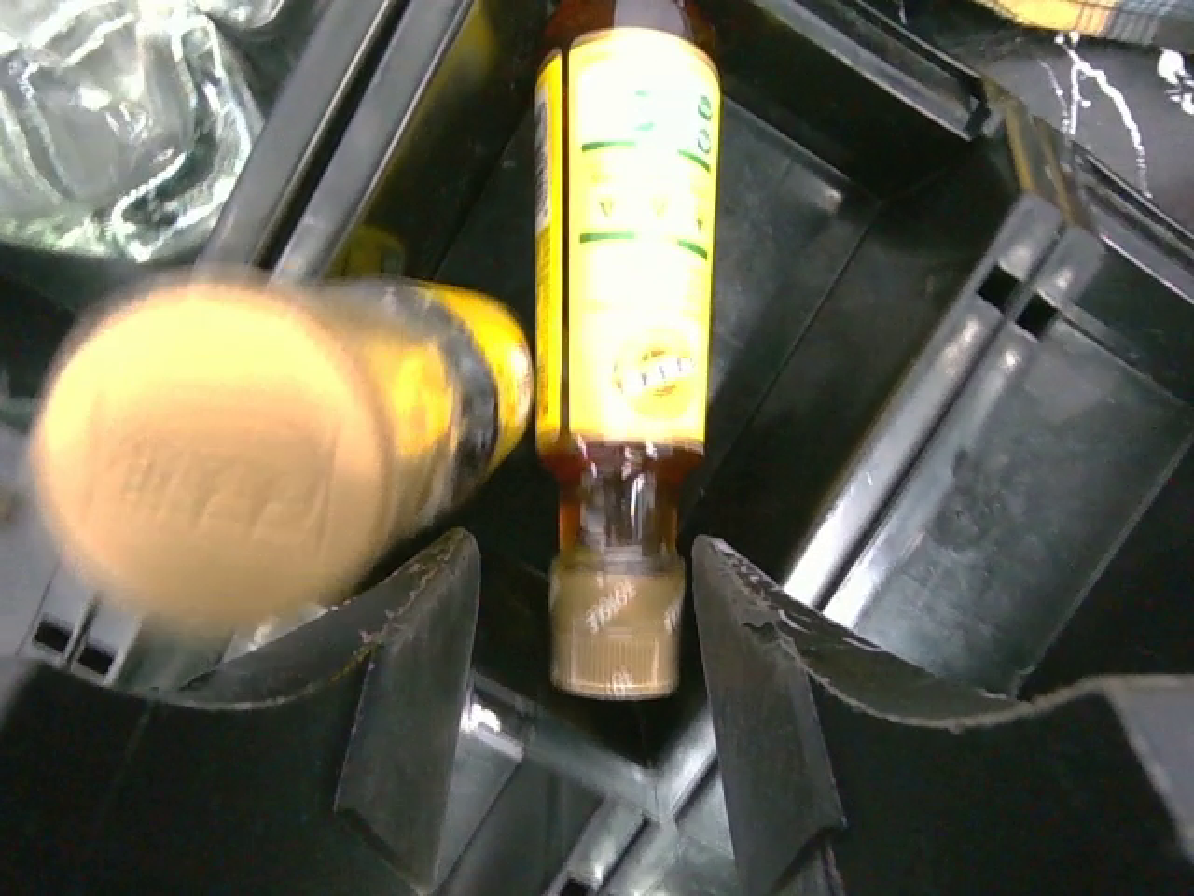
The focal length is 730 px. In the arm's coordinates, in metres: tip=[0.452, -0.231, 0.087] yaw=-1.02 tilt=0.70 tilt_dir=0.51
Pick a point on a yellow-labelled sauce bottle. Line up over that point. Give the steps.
Yellow-labelled sauce bottle: at (247, 434)
Spot straight below the gripper: (590, 549)
Gap right in the image ≈ -0.030 m
Gap up in the image ≈ 0.036 m
Image right, in the arm's axes = (cos(yaw), sin(yaw)) = (cos(-1.02), sin(-1.02)) = (0.523, -0.852)
Image up, in the arm's axes = (-sin(yaw), cos(yaw)) = (0.852, 0.523)
Move = gap right × image right + gap up × image up = -0.030 × (0.523, -0.852) + 0.036 × (0.852, 0.523) = (0.015, 0.044) m
New position = tip + move = (0.452, -0.231) + (0.015, 0.044) = (0.467, -0.187) m
Length of the move = √(0.015² + 0.044²) = 0.046 m
Lined up before moving (within 0.02 m)? 0.046 ≥ 0.02, so no
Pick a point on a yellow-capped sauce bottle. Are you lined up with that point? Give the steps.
Yellow-capped sauce bottle: at (627, 92)
Spot straight below the gripper: (590, 549)
Gap right in the image ≈ 0.007 m
Gap up in the image ≈ 0.094 m
Image right, in the arm's axes = (cos(yaw), sin(yaw)) = (cos(-1.02), sin(-1.02)) = (0.523, -0.852)
Image up, in the arm's axes = (-sin(yaw), cos(yaw)) = (0.852, 0.523)
Move = gap right × image right + gap up × image up = 0.007 × (0.523, -0.852) + 0.094 × (0.852, 0.523) = (0.084, 0.043) m
New position = tip + move = (0.452, -0.231) + (0.084, 0.043) = (0.536, -0.188) m
Length of the move = √(0.084² + 0.043²) = 0.094 m
Lined up (within 0.02 m)? 0.094 ≥ 0.02, so no
